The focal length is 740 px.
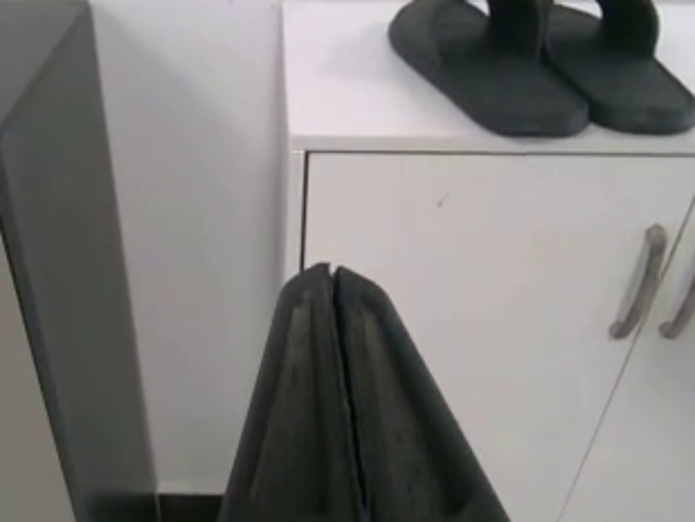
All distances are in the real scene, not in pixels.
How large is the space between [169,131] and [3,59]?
0.676ft

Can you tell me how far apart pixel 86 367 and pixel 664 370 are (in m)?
0.453

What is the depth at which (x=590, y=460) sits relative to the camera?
0.601 metres

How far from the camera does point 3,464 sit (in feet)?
1.854

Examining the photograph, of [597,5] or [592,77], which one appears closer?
[592,77]

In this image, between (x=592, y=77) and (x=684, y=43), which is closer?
(x=592, y=77)

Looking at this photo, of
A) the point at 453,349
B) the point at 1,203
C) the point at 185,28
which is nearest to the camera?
the point at 1,203

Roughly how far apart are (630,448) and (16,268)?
0.479 m

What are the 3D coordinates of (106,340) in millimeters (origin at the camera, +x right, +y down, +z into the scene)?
(-229, 76, 676)

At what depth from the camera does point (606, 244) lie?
0.474 meters

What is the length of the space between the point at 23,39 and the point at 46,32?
0.020m

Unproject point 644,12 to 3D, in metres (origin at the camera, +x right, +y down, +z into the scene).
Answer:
(0.186, -0.156, 0.498)

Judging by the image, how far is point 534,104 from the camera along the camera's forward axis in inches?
16.93

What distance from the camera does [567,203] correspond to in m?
0.455

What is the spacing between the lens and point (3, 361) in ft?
1.637

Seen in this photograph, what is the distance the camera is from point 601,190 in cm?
45.1

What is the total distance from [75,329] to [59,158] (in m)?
0.136

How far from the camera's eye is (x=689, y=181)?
1.485ft

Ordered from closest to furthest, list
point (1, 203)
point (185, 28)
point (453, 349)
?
point (1, 203) → point (453, 349) → point (185, 28)

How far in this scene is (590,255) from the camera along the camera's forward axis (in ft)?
1.569

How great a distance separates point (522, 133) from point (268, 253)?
1.274 feet

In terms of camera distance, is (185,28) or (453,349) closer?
(453,349)

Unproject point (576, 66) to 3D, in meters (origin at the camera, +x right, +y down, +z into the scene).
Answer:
(0.139, -0.118, 0.476)
